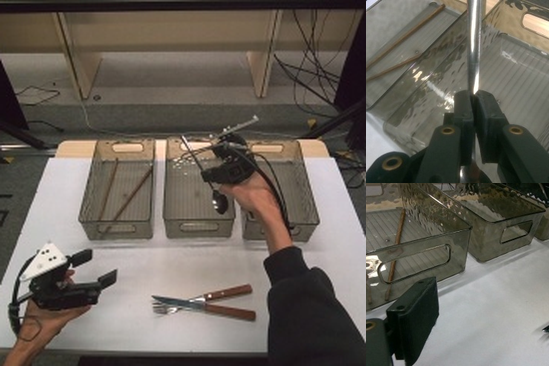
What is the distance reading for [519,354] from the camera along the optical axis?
0.562ft

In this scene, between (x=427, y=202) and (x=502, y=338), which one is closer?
(x=502, y=338)

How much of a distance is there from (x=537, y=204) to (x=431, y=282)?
1.105 feet

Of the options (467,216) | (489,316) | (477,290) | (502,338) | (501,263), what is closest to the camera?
(502,338)

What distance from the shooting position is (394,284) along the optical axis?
0.658 ft

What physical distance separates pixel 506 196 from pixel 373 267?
32.8cm

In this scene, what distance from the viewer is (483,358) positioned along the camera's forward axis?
16.9 centimetres

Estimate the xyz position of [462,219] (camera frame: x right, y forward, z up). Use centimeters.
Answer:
(0.7, 22.8, 7.5)

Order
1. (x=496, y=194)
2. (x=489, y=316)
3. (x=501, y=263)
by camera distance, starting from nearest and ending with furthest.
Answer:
(x=489, y=316) < (x=501, y=263) < (x=496, y=194)

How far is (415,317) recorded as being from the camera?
70mm

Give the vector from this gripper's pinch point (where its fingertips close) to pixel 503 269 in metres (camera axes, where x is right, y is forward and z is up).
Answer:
(0.052, 0.166, 0.016)

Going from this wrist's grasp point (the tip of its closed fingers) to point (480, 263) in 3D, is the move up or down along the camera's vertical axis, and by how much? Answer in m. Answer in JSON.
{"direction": "up", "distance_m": 0.027}

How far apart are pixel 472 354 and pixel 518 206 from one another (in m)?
0.314

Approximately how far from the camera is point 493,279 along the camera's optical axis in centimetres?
25.7

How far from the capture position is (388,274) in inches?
9.73

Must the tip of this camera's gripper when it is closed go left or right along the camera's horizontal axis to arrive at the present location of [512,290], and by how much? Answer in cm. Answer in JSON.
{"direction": "right", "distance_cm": 5.6}

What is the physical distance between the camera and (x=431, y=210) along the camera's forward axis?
0.294m

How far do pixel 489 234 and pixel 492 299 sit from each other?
0.097 metres

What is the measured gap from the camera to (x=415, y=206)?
0.343 meters

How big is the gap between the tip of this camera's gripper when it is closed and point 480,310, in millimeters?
109

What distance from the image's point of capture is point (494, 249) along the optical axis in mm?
277

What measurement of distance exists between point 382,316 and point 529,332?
17.3 cm

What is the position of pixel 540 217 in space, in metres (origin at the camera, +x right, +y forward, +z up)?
(0.158, 0.296, 0.109)

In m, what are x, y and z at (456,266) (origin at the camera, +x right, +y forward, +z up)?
(-0.001, 0.245, 0.012)

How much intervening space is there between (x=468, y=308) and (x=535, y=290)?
11.3 cm

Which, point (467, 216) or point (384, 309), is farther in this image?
point (467, 216)
